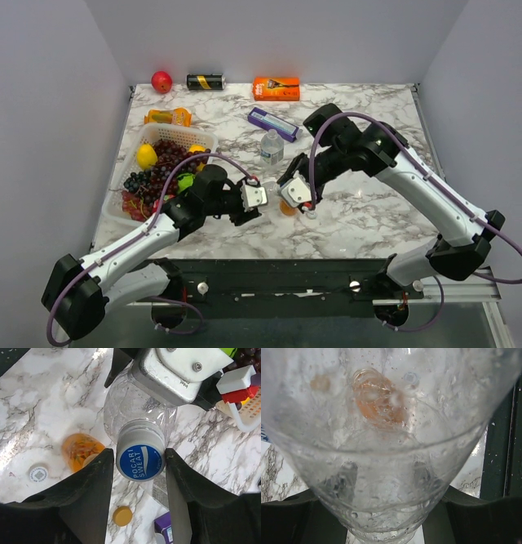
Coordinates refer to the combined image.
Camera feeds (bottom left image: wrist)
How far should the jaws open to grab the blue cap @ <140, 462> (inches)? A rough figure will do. The width of the blue cap @ <140, 462> is 1 inch.
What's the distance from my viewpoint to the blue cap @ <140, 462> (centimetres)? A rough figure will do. The camera is separated from the blue cap @ <140, 462> by 14 centimetres.
